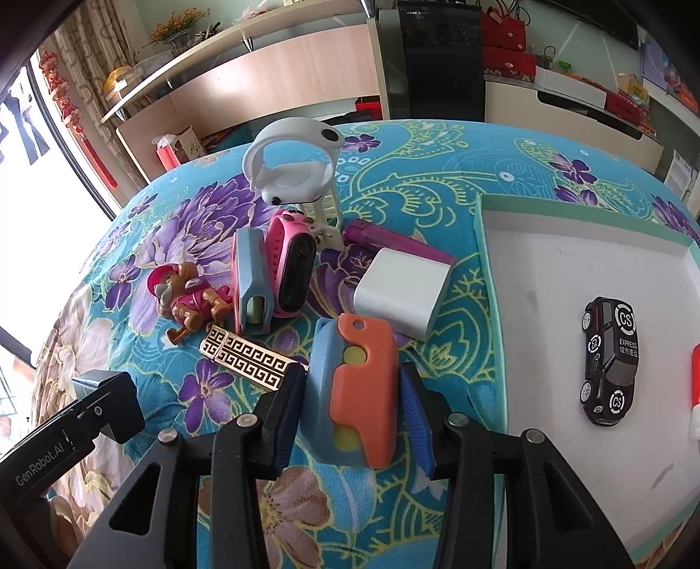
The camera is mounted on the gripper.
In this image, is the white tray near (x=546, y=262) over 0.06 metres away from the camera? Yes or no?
yes
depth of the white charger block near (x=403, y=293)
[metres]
0.132 metres
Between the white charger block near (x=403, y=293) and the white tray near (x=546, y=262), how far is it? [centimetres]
11.2 centimetres
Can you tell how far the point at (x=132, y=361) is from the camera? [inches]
6.5 inches
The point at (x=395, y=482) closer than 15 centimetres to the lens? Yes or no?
yes
